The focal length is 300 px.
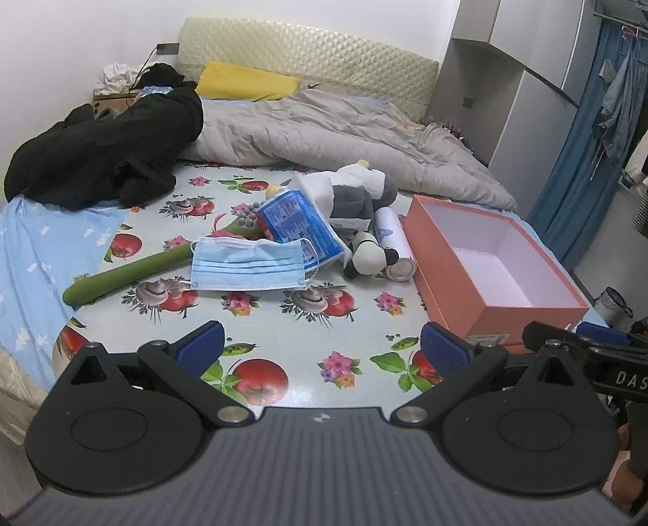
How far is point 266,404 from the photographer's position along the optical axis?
0.332 meters

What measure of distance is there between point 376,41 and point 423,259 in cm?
192.6

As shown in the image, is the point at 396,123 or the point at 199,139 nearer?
the point at 199,139

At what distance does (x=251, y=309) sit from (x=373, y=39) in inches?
85.02

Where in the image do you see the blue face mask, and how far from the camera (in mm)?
(248, 269), 473 mm

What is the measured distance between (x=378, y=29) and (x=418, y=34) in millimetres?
313

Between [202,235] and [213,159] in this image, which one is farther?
[213,159]

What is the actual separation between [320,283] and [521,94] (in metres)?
2.104

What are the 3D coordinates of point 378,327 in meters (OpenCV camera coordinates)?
(0.088, 0.115, 0.472)

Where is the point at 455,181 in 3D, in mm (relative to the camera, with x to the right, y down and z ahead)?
(465, -262, 976)

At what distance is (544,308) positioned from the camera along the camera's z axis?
0.390 m

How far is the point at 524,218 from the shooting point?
229.9 centimetres

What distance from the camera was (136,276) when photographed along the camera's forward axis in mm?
423

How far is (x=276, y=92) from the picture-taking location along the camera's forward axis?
167.0cm

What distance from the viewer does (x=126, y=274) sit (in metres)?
0.411

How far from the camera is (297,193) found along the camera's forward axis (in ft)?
1.746

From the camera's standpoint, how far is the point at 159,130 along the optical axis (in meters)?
0.603

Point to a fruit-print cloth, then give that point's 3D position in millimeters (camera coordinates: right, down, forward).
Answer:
[292, 324], at (-47, 103, 445)

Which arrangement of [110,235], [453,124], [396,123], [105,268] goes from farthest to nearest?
[453,124] > [396,123] > [110,235] > [105,268]
